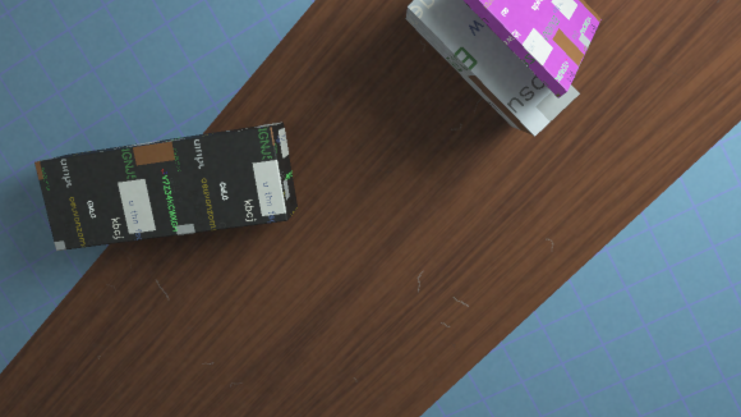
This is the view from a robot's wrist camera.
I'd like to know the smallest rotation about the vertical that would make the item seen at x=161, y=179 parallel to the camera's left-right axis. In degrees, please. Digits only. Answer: 8
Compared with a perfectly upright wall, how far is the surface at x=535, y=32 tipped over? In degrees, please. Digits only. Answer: 33
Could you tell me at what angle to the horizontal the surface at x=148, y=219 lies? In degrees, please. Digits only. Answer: 0
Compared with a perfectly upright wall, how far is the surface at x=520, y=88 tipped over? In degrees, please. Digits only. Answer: 90
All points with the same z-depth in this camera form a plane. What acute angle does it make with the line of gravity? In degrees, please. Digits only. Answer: 78
